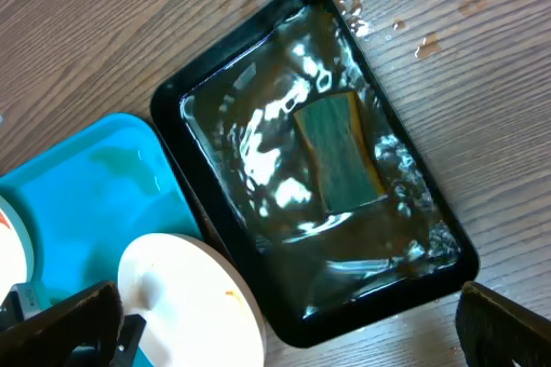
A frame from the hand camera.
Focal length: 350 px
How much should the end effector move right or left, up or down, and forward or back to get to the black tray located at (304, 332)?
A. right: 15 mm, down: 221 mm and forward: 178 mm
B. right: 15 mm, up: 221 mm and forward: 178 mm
A
